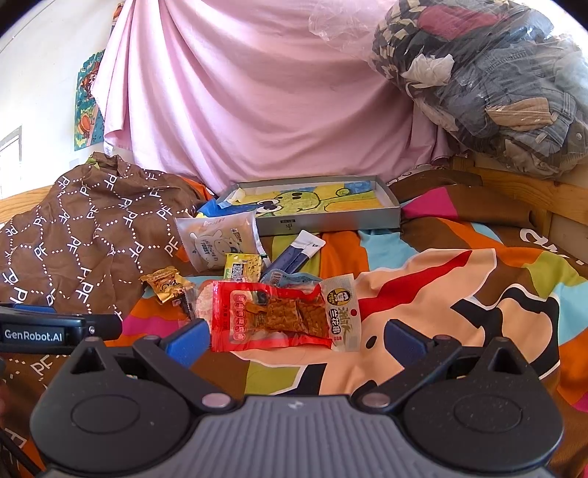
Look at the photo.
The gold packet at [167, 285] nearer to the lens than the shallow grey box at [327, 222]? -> Yes
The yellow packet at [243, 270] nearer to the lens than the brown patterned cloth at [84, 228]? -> Yes
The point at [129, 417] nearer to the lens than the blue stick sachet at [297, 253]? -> Yes
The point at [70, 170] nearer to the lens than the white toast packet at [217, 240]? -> No
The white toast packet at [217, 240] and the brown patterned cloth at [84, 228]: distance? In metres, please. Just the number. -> 0.303
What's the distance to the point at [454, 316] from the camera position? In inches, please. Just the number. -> 8.7
